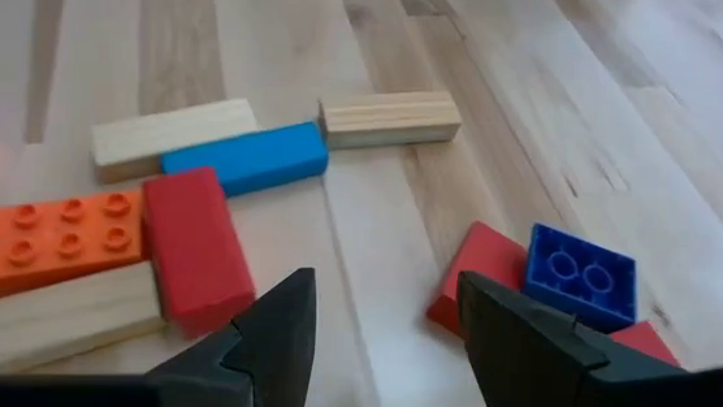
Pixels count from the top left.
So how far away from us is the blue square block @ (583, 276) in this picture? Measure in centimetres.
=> 18.4 cm
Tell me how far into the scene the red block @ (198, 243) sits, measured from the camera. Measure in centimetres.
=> 15.5 cm
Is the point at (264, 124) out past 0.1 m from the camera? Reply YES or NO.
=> YES
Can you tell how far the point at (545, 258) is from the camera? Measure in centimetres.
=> 18.9 cm
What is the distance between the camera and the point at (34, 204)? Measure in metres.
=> 0.160 m
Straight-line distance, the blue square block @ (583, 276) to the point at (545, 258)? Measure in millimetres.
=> 17 mm
